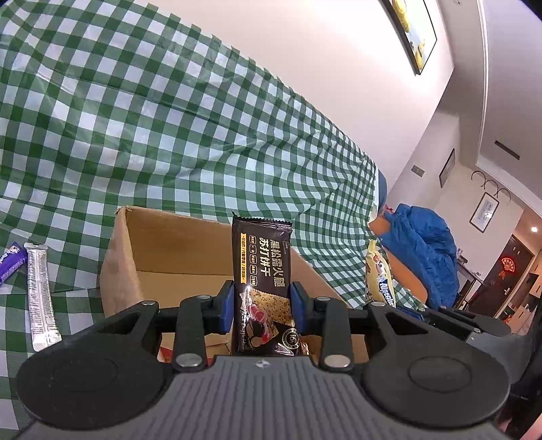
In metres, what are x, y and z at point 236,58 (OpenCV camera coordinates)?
(-0.068, -0.421, 0.529)

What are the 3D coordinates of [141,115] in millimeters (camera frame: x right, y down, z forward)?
(-248, -224, 431)

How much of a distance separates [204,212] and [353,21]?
0.966 metres

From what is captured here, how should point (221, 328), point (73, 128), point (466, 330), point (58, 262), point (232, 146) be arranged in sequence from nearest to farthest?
point (221, 328)
point (466, 330)
point (58, 262)
point (73, 128)
point (232, 146)

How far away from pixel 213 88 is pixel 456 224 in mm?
4151

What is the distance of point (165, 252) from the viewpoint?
33.8cm

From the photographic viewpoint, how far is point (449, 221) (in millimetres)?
3255

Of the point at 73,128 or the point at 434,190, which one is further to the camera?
the point at 434,190

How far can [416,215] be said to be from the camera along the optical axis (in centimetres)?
111.4

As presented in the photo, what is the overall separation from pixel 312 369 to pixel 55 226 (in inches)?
17.29

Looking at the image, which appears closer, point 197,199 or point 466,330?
point 466,330

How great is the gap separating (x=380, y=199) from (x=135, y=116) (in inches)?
53.11

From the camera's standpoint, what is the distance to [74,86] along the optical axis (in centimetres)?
30.8

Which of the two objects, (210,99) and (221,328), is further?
(210,99)

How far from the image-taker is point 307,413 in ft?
0.133

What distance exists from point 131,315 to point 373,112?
138.1 centimetres

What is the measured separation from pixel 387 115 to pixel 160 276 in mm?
1460

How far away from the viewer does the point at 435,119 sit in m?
2.439

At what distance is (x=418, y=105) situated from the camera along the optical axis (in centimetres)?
144.6

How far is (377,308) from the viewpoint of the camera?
9.0 cm

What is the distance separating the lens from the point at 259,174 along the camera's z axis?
0.679 meters

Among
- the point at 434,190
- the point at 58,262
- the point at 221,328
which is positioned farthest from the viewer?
the point at 434,190

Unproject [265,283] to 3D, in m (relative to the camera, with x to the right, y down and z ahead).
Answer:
(0.001, 0.035, 0.152)
